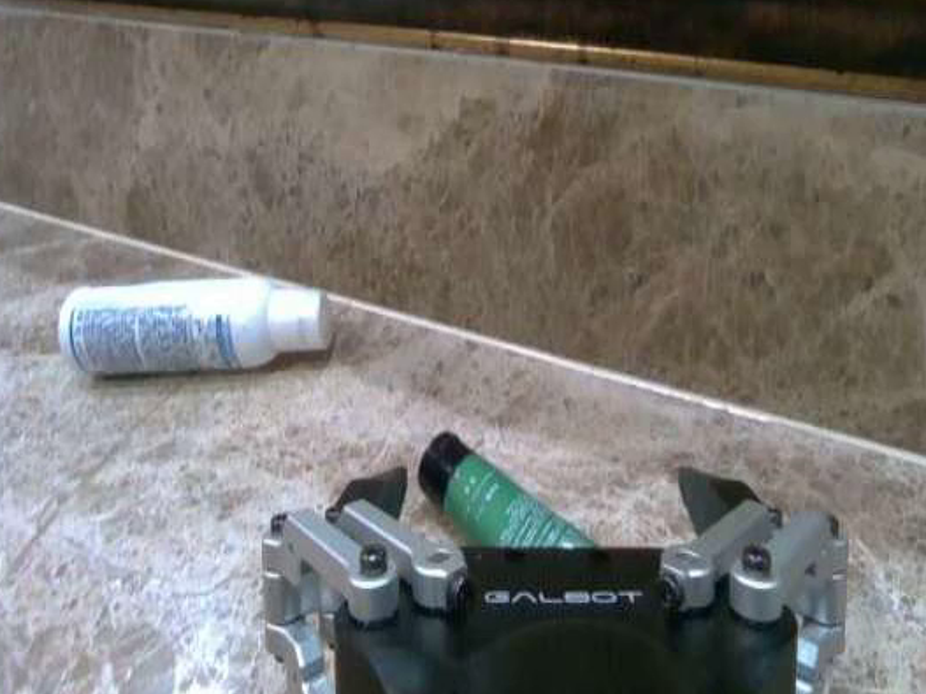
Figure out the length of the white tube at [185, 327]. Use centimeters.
Best guess, 14 cm.
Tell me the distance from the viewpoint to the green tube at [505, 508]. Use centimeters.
Its depth is about 23 cm.
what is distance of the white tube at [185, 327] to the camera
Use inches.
It's 12 in away.
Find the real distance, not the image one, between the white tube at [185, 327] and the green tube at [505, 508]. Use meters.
Straight line: 0.19 m.
